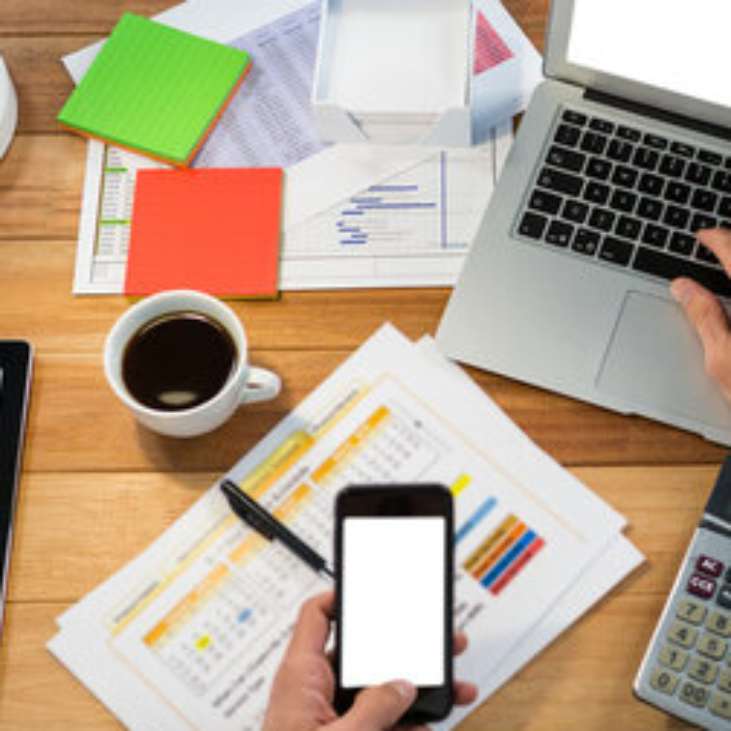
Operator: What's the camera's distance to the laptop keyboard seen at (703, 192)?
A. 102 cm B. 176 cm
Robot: A
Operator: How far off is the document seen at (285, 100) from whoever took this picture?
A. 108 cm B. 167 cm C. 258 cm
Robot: A
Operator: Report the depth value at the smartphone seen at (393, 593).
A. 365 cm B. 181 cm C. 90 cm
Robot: C
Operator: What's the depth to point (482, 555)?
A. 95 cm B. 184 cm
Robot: A
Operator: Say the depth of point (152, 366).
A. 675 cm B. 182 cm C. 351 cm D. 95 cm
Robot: D
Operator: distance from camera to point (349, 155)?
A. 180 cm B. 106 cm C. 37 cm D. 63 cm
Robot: B
